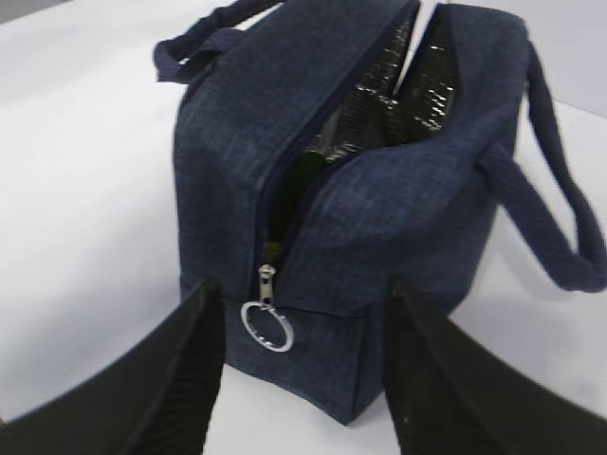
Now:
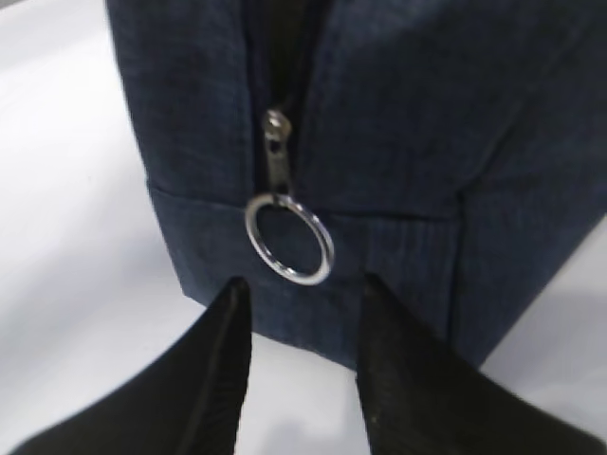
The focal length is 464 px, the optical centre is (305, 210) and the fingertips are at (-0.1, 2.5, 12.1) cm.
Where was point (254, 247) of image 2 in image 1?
[244, 325]
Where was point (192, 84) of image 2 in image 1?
[221, 243]
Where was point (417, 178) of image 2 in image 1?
[341, 300]
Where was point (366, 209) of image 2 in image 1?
[313, 310]
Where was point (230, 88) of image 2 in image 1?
[244, 249]
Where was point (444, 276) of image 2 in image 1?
[356, 345]
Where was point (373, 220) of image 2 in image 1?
[317, 315]
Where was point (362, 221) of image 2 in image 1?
[311, 315]
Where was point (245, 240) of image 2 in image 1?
[239, 319]
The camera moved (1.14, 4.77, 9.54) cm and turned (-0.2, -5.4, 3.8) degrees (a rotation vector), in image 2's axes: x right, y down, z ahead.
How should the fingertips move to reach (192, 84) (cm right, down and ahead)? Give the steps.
In image 1: (221, 243)
Lens distortion: small
Corrected for the turn = (221, 243) rotated by (0.2, 5.4, -3.8) degrees = (268, 245)
Disparity in y = 245 - 84 = 161 px
Pixels from centre = 245 - 210 = 35 px
Depth = (focal length * move down - pixels from centre * move ahead) / disparity = (464 * 4.77 - 35 * 9.54) / 161 = (2213.28 - 333.9) / 161 = 1879.38 / 161 = 11.7 cm
Right of the camera = (x - centre x) * depth / focal length = (192 - 305) * 11.7 / 464 = -2.8 cm
Down from the camera = (y - centre y) * depth / focal length = (84 - 210) * 11.7 / 464 = -3.2 cm
Offset = (right, down, depth) - fingertips = (-2.8, -3.2, 11.7) - (-0.1, 2.5, 12.1) = (-2.7, -5.7, -0.4) cm
Between the fingers? no
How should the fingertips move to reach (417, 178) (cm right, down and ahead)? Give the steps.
In image 1: (341, 300)
Lens distortion: small
Corrected for the turn = (341, 300) rotated by (0.2, 5.4, -3.8) degrees = (391, 295)
Disparity in y = 295 - 178 = 117 px
Pixels from centre = 295 - 210 = 85 px
Depth = (focal length * move down - pixels from centre * move ahead) / disparity = (464 * 4.77 - 85 * 9.54) / 117 = (2213.28 - 810.9) / 117 = 1402.38 / 117 = 12.0 cm
Right of the camera = (x - centre x) * depth / focal length = (417 - 305) * 12.0 / 464 = 2.9 cm
Down from the camera = (y - centre y) * depth / focal length = (178 - 210) * 12.0 / 464 = -0.8 cm
Offset = (right, down, depth) - fingertips = (2.9, -0.8, 12.0) - (-0.1, 2.5, 12.1) = (3.0, -3.3, -0.1) cm
Between the fingers? no
